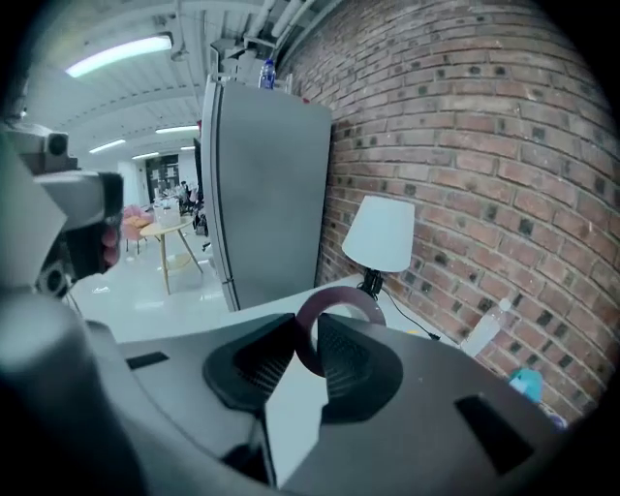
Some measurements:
[request] Estimate the distance between the camera and the spot at <246, 140>.
[reply] 457 mm or so.
[request] Next: depth of the spot at <243, 253> minus depth of the spot at <391, 267>.
[reply] Depth difference is 283 mm.
[request] please estimate depth for the spot at <314, 216>
[reply] 751 mm or so.
[request] For the spot at <265, 279> and the spot at <317, 137>, whose distance to the camera is larger?
[reply] The spot at <265, 279> is the farther one.
[request] Estimate the distance between the camera and the spot at <267, 157>.
[reply] Maybe 522 mm.
